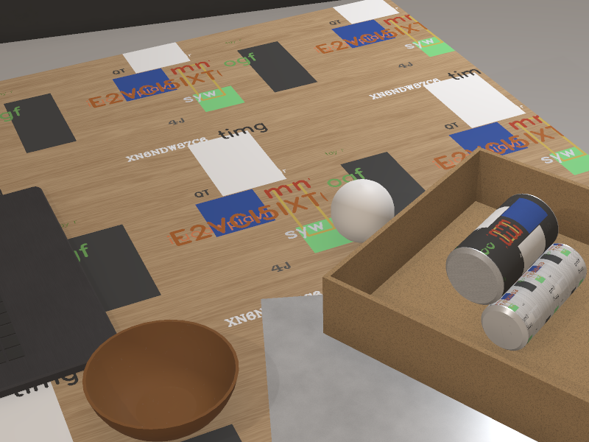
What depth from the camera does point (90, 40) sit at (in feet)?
10.719

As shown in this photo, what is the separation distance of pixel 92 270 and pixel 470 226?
0.437m

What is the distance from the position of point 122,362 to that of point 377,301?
255mm

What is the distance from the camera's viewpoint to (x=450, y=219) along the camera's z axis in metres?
1.250

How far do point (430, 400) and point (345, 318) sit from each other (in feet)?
0.387

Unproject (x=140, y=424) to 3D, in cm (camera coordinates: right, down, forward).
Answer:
(-14.4, 19.2, 100.9)

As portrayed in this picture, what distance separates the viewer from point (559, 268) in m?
1.100

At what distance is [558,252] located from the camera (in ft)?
3.668

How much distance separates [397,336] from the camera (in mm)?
1038

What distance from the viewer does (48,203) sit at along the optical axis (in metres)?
1.299

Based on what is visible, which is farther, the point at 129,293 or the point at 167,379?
the point at 129,293

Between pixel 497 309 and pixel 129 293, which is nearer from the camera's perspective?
pixel 497 309

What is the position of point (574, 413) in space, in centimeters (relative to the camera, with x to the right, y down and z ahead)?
(24.4, 16.8, 93.5)

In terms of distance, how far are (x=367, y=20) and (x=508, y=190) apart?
555 millimetres

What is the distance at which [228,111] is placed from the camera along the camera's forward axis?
148.6 cm

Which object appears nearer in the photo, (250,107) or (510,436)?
(510,436)

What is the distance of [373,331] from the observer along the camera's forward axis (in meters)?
1.057
